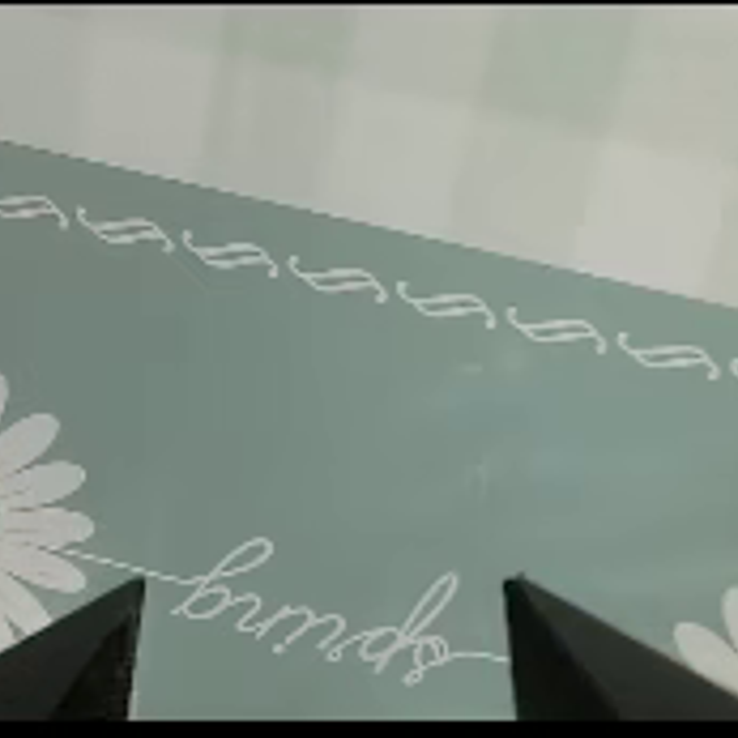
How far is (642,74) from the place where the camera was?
0.289m

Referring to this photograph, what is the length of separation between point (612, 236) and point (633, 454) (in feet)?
0.227

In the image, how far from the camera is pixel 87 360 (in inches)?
12.59

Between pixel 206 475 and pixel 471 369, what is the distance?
9.5cm

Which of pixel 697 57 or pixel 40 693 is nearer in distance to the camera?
pixel 40 693

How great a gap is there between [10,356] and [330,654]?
0.491 ft

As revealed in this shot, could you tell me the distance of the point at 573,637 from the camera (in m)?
0.163

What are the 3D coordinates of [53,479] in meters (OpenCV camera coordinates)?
(-0.109, 0.038, 0.331)

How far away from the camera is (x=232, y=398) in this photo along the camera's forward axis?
12.58 inches

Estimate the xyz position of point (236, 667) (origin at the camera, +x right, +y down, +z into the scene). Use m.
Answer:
(-0.047, 0.106, 0.341)

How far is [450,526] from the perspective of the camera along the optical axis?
0.324 metres

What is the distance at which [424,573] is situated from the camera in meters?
0.328

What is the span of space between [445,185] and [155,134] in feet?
0.296

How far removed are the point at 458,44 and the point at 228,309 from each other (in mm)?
105

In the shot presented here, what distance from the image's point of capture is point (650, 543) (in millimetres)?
321

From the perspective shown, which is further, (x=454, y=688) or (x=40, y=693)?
(x=454, y=688)

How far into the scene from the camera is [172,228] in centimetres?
30.8

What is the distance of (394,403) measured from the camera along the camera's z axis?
0.316 metres

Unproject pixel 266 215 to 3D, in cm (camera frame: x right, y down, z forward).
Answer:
(-3.2, -4.8, 30.6)

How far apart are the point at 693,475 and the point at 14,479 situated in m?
0.226
